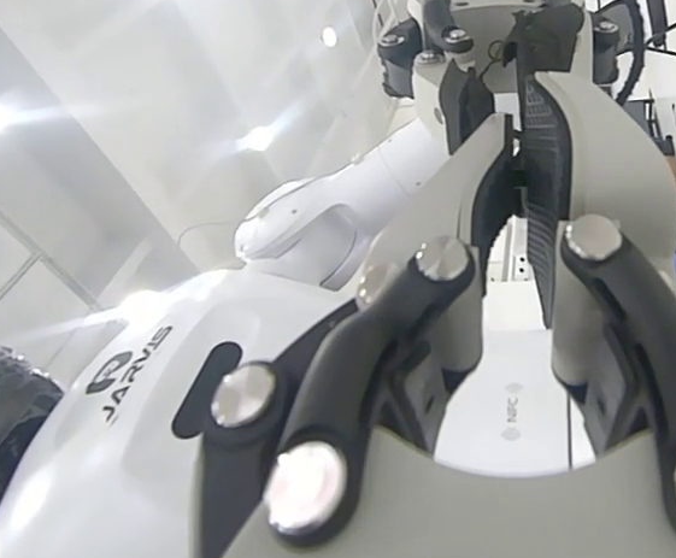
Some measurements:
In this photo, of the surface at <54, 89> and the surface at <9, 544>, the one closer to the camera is the surface at <9, 544>.
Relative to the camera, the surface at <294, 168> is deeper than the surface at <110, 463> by 732cm.
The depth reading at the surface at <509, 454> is 39cm.
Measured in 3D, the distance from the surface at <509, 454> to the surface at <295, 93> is 766cm.
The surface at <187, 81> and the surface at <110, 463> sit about 675cm from each other.
